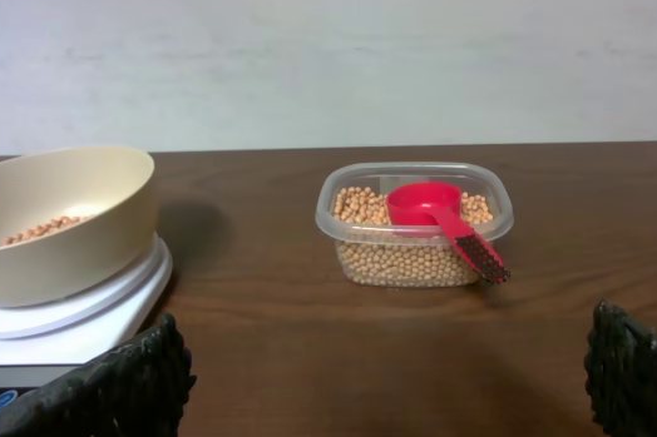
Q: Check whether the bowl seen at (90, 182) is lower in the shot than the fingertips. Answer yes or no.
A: No.
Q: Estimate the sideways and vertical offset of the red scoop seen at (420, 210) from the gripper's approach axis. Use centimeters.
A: Right 3.2 centimeters, down 6.6 centimeters.
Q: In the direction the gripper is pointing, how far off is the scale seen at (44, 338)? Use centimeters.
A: Roughly 14.7 centimeters.
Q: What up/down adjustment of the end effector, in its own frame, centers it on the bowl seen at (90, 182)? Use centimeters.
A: Down 6.1 centimeters.
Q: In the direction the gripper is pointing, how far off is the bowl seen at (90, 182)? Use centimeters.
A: Roughly 27.8 centimeters.
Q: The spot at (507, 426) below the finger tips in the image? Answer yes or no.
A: Yes.
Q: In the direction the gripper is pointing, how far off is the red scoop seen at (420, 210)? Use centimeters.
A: Roughly 22.5 centimeters.
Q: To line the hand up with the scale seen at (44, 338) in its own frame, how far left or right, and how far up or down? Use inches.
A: Left 9.3 inches, down 5.1 inches.
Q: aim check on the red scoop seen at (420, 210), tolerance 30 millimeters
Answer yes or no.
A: No.
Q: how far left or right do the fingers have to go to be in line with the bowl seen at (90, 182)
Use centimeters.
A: Left 26.9 centimeters.
